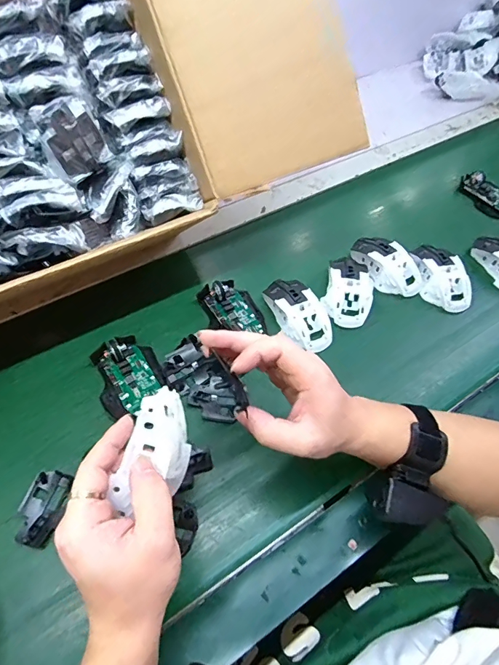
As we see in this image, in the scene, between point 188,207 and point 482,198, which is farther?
point 482,198

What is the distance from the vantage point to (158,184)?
0.47m

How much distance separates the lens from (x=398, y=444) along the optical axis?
358 mm

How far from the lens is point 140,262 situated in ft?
1.96

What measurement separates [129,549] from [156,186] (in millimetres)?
374

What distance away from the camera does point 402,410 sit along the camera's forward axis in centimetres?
38.4

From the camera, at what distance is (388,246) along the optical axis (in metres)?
0.57

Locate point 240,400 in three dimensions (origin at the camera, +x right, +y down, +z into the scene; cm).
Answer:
(-1.0, 7.7, 46.1)

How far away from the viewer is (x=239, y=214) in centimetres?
65.1

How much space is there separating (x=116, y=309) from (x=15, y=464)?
15.93 inches

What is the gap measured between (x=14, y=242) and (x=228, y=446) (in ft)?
1.00

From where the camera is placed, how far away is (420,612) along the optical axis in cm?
44.2

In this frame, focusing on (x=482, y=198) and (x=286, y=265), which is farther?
(x=286, y=265)

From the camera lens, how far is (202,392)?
466 mm

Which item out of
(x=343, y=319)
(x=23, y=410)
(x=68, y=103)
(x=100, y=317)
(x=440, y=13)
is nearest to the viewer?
(x=68, y=103)

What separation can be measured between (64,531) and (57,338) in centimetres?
52.0

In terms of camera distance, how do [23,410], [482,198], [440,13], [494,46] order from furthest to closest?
1. [440,13]
2. [494,46]
3. [482,198]
4. [23,410]

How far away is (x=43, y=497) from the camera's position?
1.305ft

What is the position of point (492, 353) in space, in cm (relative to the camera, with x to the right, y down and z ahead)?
(31.2, 2.7, 52.3)

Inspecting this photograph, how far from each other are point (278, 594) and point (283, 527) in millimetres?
56

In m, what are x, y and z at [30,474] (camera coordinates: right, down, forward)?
(-0.228, 0.148, 0.425)

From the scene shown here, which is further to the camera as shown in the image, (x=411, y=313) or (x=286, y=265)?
(x=286, y=265)

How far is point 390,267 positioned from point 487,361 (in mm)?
171
